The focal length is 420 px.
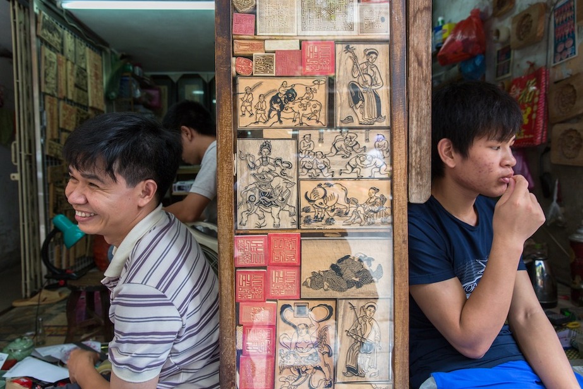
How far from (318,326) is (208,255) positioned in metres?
0.67

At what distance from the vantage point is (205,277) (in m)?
1.22

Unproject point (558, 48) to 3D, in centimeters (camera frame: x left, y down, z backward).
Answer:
(-190, -104, -298)

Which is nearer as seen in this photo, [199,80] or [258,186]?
[258,186]

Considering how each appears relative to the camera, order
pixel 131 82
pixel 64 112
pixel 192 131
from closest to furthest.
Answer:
pixel 192 131, pixel 64 112, pixel 131 82

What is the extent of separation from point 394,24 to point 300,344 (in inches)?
34.5

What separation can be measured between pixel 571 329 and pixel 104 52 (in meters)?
5.40

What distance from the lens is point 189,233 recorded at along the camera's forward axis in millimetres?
1296

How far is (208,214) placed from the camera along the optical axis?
2.77m

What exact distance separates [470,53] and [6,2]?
4.22 meters

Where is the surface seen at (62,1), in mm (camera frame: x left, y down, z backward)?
(2198, -1847, -4008)

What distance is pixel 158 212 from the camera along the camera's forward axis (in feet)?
4.14

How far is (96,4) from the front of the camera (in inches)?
157

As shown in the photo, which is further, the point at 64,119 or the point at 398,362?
the point at 64,119

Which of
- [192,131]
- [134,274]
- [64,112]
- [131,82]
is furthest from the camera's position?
[131,82]

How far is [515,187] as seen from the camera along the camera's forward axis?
1.19 m

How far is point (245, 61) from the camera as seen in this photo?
109cm

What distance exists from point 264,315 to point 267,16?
0.79 m

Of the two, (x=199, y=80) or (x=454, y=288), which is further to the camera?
(x=199, y=80)

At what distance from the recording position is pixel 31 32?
3779 millimetres

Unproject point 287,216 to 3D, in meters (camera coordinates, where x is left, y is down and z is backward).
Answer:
(0.01, 0.06, -1.10)

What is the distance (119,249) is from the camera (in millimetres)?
1178

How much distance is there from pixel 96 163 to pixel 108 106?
4.63 meters
